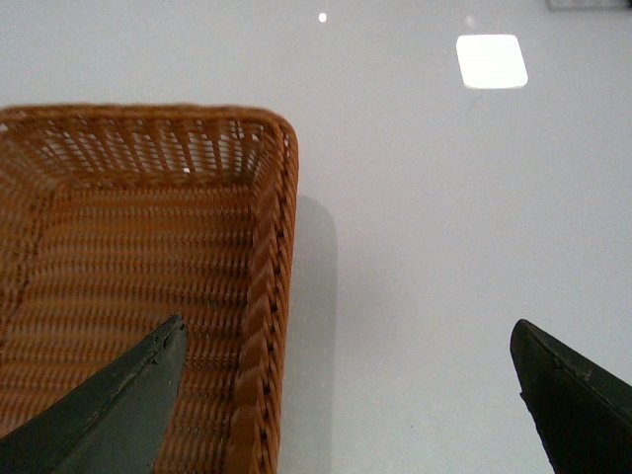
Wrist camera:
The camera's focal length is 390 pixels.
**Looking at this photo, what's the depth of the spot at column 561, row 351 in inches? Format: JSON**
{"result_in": 3.3}

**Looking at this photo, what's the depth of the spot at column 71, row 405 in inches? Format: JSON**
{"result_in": 2.6}

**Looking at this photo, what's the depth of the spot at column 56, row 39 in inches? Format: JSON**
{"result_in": 16.6}

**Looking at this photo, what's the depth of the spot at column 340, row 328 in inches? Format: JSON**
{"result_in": 11.5}

